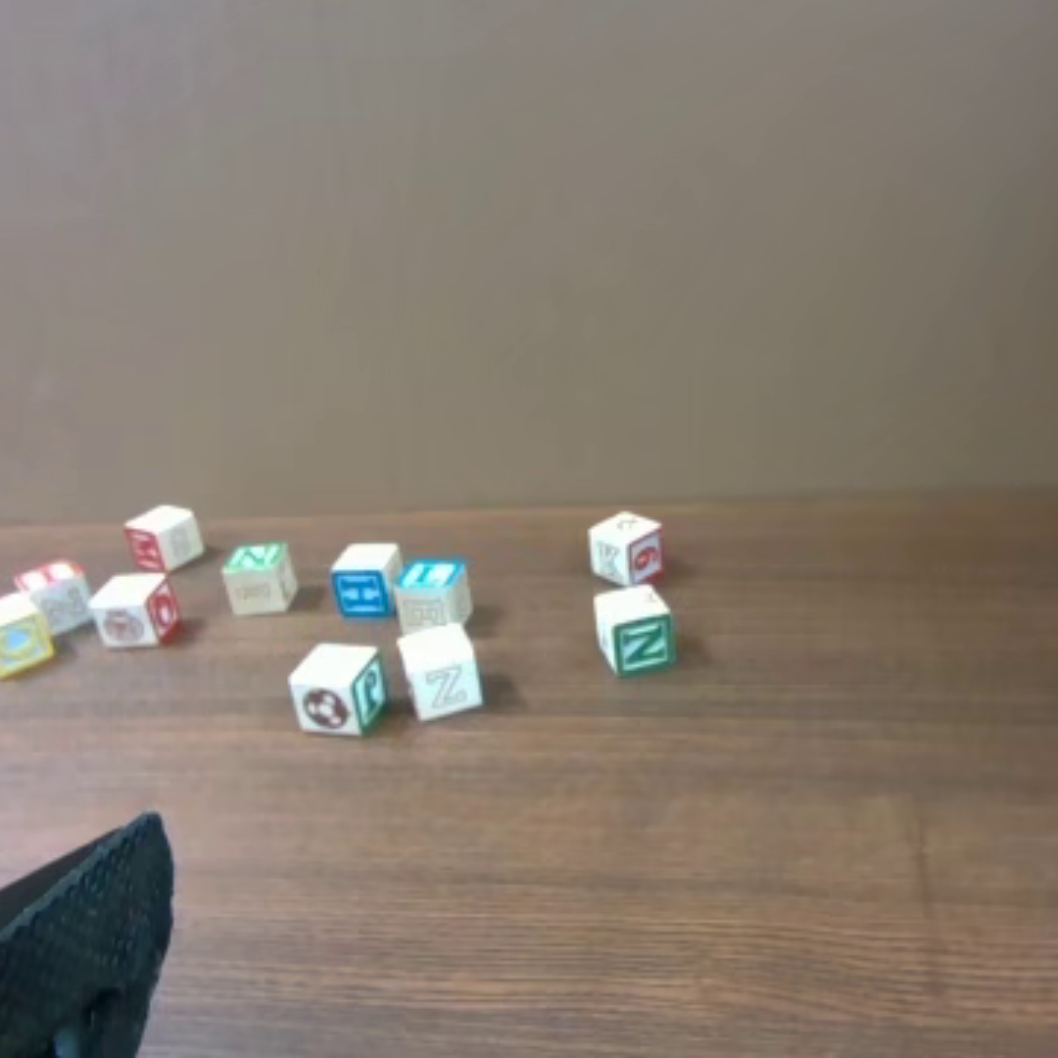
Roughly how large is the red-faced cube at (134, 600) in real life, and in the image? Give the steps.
True span ≈ 3.8 cm
Endpoints: (132, 573), (139, 643)
Apparent span = √((139 − 132)² + (643 − 573)²) = 70 px
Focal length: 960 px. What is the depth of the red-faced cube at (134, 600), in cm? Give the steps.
Depth = focal length × true span ÷ apparent span = 960 × 3.8 ÷ 70 = 52.1 cm
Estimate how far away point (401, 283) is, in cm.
59.2
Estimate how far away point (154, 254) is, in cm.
59.6
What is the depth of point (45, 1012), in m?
0.076
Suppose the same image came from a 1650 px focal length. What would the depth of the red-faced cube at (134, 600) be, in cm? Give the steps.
Depth = focal length × true span ÷ apparent span = 1650 × 3.8 ÷ 70 = 89.6 cm
